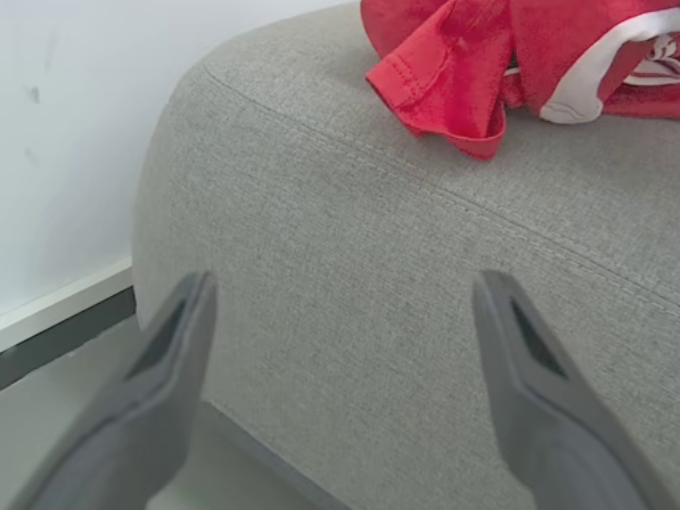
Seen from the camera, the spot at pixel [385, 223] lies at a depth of 325 millimeters.
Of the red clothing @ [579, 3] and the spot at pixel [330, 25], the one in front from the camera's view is the red clothing @ [579, 3].
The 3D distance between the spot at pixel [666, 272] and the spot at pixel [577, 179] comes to 61 millimeters.
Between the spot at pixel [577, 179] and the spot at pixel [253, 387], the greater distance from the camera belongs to the spot at pixel [253, 387].
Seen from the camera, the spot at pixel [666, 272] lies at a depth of 283 millimeters.
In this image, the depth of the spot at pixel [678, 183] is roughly 313 millimeters.
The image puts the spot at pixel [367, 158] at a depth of 334 millimeters.
